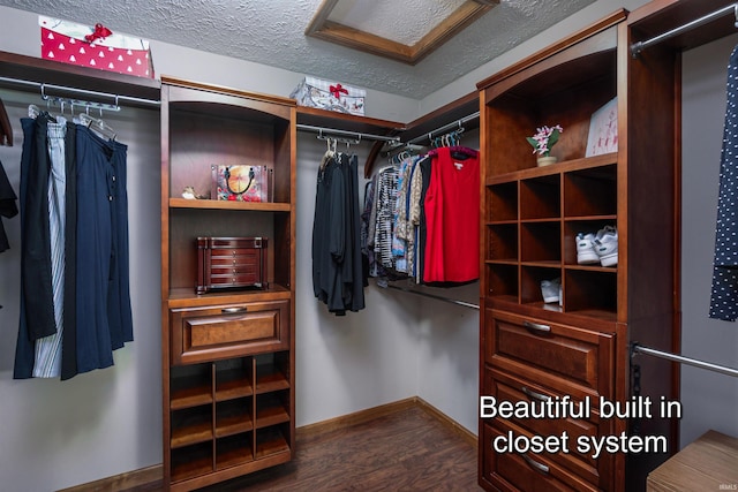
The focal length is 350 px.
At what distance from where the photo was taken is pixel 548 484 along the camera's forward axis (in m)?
1.32

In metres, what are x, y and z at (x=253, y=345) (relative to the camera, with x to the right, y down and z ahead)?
(-0.58, 0.49, 1.72)

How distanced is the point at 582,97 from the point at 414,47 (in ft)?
3.16

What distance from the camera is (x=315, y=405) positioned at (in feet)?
7.76

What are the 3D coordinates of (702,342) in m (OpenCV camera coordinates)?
(1.21, 0.35, 1.26)

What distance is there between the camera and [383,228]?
202cm

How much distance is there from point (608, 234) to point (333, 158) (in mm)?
1395

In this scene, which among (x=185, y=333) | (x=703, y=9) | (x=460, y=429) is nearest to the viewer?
(x=703, y=9)

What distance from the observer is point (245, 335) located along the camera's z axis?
5.60ft

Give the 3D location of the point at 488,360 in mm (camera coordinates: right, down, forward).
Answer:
(540, 517, 1569)

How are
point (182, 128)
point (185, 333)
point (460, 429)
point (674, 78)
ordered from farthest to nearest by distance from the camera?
point (460, 429), point (182, 128), point (185, 333), point (674, 78)

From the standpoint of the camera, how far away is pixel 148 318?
1911 millimetres

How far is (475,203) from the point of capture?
71.9 inches

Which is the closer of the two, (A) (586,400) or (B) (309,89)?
(A) (586,400)

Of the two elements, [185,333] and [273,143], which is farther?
[273,143]

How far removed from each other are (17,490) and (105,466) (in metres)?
0.34

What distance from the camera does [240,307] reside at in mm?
1694

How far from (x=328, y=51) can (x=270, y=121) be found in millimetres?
521

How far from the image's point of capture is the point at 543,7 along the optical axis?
1.62m

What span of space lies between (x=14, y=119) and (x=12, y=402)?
135cm

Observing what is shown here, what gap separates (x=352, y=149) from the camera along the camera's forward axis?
2463 mm

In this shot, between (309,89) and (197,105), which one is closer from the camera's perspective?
(197,105)

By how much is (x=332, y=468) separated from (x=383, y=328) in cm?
95
